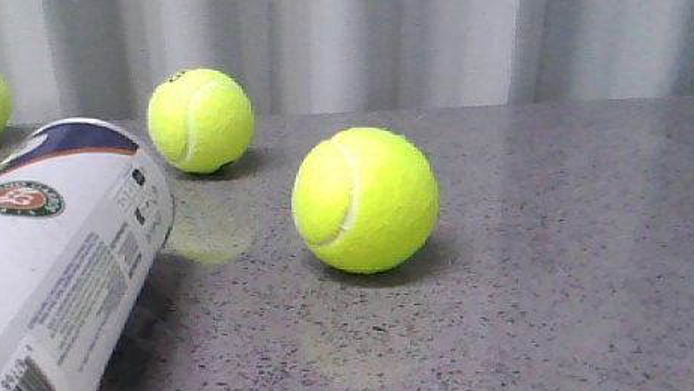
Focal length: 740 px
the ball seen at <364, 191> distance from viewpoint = 31.4 centimetres.
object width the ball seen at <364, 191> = 6.6 centimetres.
